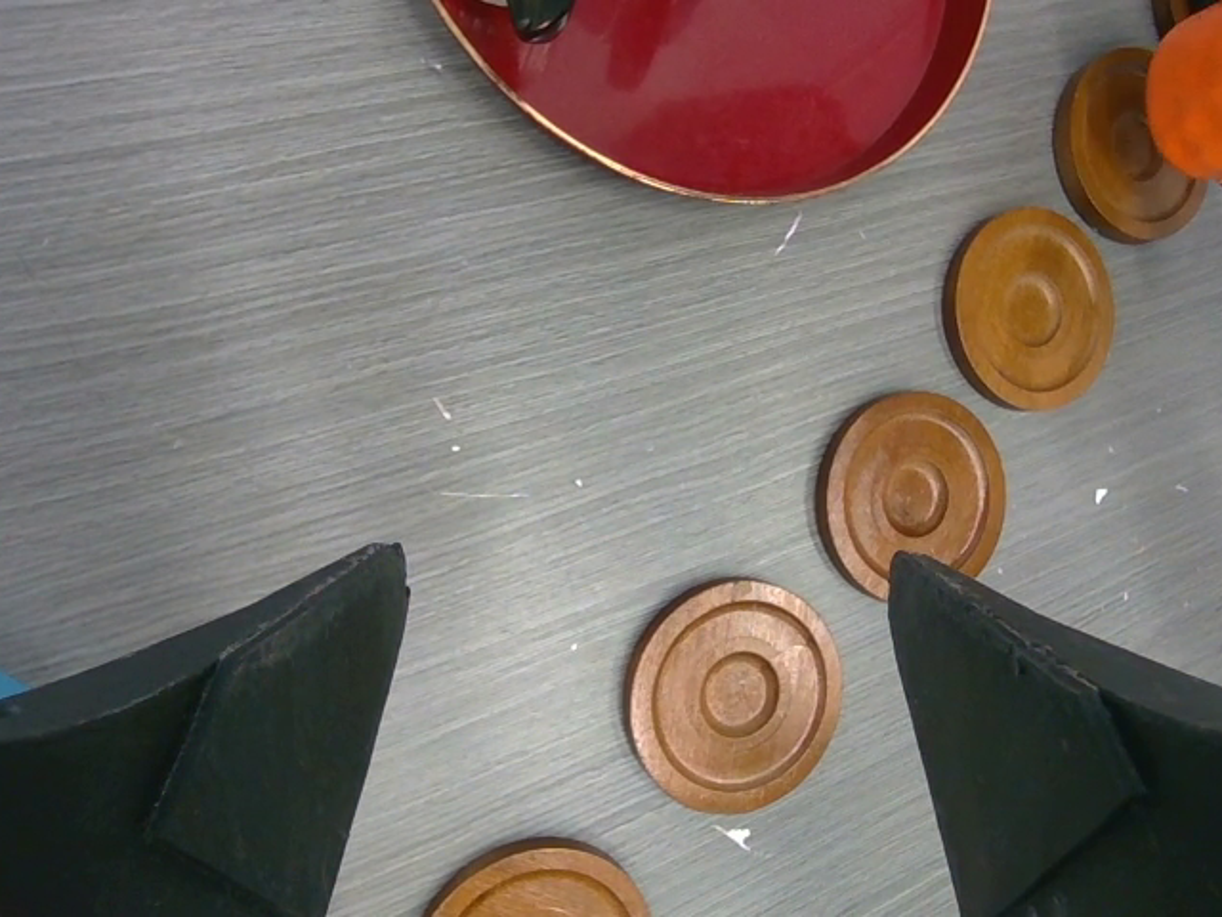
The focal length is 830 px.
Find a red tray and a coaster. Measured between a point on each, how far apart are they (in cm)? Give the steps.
Red tray: at (739, 100), depth ≈ 39.2 cm
Coaster: at (734, 667), depth ≈ 39.1 cm
Offset in the image plane ≈ 26.9 cm
Depth offset = 39.2 − 39.1 = 0.1 cm
Total distance = √(offset in the image plane² + depth offset²) = √(26.9² + 0.1²) = 26.9 cm
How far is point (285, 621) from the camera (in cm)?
10.2
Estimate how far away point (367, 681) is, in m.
0.130
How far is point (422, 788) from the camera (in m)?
0.348
